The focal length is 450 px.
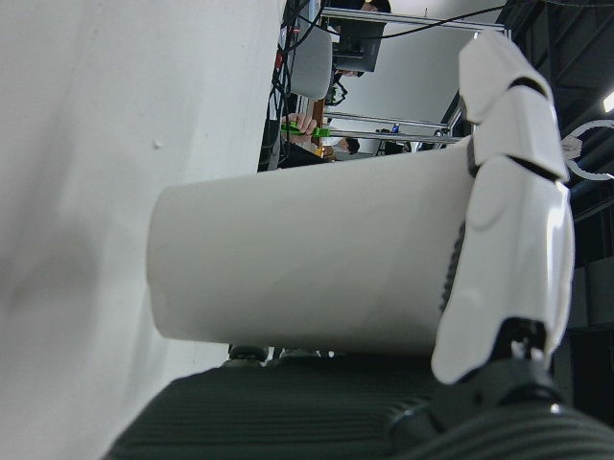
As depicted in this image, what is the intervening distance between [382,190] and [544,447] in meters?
0.062

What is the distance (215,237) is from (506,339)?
0.072m

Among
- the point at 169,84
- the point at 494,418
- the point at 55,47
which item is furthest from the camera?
the point at 169,84

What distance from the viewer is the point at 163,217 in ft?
0.400

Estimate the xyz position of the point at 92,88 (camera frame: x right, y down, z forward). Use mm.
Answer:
(-82, -55, 169)

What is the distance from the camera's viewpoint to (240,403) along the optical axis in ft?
0.271

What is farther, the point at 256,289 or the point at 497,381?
the point at 256,289

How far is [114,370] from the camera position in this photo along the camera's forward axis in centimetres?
21.4

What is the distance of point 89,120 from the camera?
0.169 meters

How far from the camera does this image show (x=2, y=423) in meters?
0.138

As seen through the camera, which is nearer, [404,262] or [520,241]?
[520,241]

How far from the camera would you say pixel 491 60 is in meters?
0.096

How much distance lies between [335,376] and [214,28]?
0.292 meters

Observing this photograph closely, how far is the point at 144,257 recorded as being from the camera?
235mm

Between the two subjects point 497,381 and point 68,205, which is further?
point 68,205

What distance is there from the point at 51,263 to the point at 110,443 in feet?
0.374

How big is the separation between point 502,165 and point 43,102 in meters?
0.138

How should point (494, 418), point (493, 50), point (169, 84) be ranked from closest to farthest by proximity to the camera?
point (494, 418) → point (493, 50) → point (169, 84)

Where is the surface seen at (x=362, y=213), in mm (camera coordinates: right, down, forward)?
(12, -5, 103)

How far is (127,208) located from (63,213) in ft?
0.169

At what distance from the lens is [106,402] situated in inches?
8.20

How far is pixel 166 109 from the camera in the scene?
24.5 cm

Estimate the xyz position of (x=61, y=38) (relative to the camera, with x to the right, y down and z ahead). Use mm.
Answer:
(-82, -65, 147)
